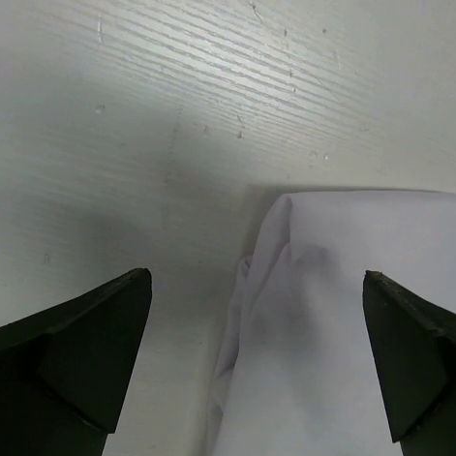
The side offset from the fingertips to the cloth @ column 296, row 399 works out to 25 millimetres right.
